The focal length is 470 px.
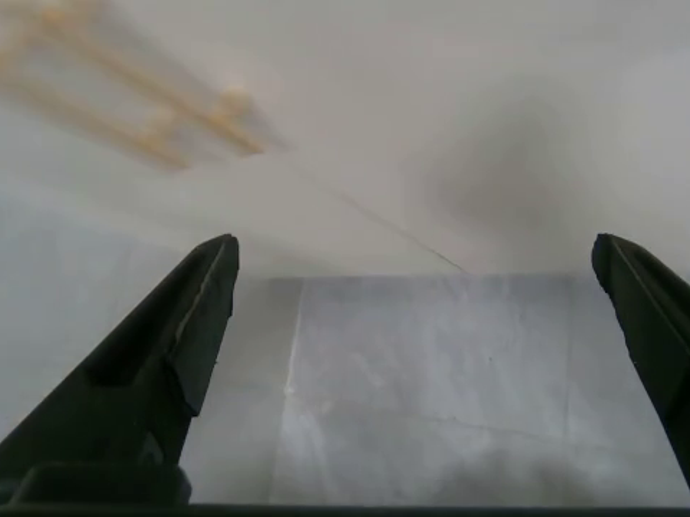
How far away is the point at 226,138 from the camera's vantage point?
0.344 m

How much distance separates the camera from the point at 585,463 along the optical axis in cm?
61.3

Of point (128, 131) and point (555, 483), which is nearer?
point (128, 131)

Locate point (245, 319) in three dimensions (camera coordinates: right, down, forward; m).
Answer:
(-0.176, 0.109, 0.864)

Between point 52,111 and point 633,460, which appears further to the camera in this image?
point 633,460

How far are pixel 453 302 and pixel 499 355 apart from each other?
120 mm

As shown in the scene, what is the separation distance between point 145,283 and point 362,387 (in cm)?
40.8

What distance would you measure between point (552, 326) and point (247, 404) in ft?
1.780

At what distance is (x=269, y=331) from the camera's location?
0.902 meters

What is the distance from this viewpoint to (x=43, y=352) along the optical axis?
2.095 feet

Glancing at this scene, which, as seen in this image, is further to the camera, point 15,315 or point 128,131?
point 15,315

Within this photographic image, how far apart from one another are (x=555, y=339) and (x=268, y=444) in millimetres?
557

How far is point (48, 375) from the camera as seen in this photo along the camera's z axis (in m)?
0.645

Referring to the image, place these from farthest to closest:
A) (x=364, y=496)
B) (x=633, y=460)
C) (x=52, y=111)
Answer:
1. (x=364, y=496)
2. (x=633, y=460)
3. (x=52, y=111)

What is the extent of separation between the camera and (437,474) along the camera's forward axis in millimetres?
741

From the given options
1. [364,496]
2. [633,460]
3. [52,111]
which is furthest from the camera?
[364,496]

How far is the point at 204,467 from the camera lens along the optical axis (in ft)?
2.659

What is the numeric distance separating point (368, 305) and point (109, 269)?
1.427 feet

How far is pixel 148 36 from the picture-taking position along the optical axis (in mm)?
244

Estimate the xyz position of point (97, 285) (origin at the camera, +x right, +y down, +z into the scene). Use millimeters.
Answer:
(-340, 36, 682)

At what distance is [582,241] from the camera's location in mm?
448

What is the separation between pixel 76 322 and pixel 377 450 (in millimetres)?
506

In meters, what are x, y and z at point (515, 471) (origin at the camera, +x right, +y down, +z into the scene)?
(0.247, 0.310, 0.668)
